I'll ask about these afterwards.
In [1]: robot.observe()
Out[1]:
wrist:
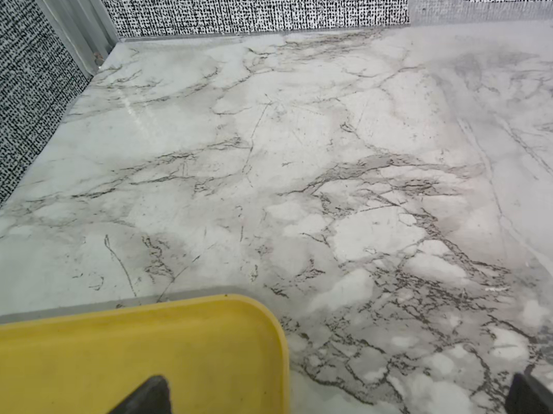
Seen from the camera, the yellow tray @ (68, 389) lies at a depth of 19.0 cm.
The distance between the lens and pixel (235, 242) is 22.2 cm.
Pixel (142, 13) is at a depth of 42.5 cm.
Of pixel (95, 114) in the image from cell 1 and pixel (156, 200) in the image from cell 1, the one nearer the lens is pixel (156, 200) in the image from cell 1.
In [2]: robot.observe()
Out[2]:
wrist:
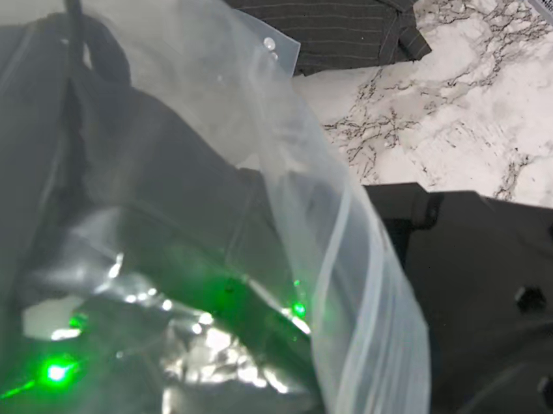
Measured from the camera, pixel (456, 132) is 38.0 cm away.
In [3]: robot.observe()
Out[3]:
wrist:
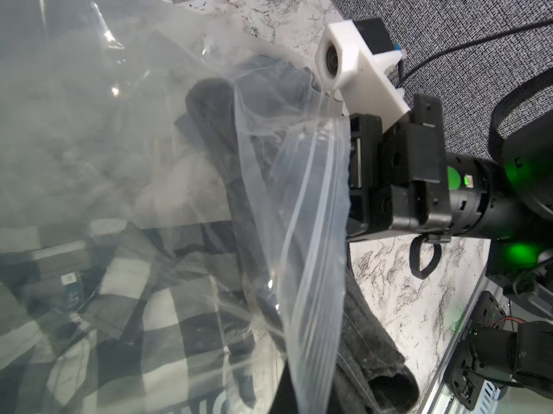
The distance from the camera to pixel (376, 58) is 14.7 cm.
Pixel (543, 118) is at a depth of 9.8 cm.
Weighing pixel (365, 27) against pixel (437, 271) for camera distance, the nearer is pixel (365, 27).
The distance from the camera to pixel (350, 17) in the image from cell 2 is 38.3 cm.
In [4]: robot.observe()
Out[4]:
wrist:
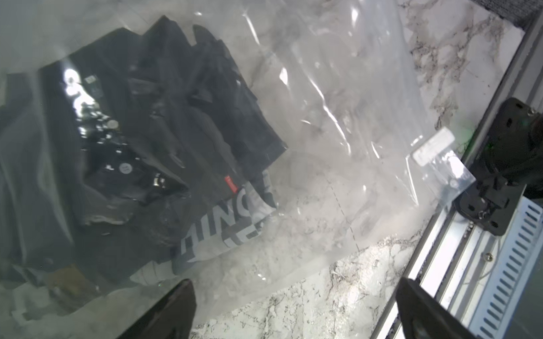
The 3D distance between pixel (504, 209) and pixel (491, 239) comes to 4.3 cm.
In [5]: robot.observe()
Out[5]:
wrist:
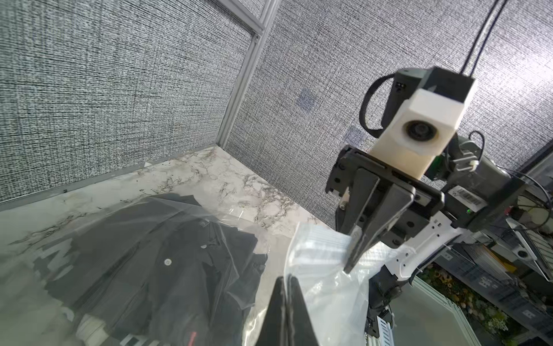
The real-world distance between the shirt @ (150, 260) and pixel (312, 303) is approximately 32.2 cm.
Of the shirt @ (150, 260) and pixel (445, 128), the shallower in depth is pixel (445, 128).
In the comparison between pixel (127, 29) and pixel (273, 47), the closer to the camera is pixel (127, 29).
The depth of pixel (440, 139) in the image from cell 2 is 37.6 cm.
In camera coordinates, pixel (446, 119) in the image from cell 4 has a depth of 31.5 cm.
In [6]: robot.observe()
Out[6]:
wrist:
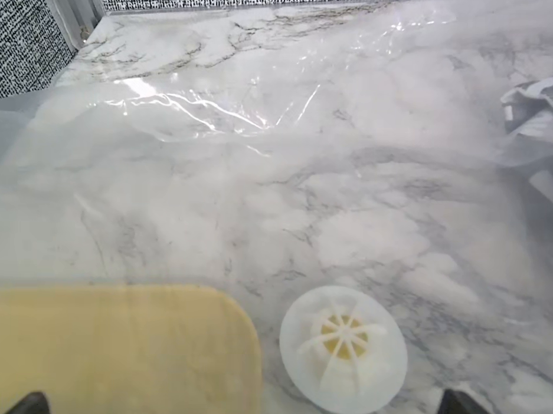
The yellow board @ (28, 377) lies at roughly 17.8 cm from the camera.
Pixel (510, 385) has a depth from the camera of 17.3 cm.
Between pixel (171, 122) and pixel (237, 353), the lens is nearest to pixel (237, 353).
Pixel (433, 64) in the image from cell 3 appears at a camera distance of 46.9 cm.
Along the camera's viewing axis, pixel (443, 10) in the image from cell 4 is 35.4 cm out.
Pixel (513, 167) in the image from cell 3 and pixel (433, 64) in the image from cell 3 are 50.2 cm apart.
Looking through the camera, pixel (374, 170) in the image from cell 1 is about 23.3 cm away.
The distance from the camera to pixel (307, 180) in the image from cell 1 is 23.9 cm.
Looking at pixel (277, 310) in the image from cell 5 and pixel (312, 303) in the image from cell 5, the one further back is pixel (312, 303) in the image from cell 5.
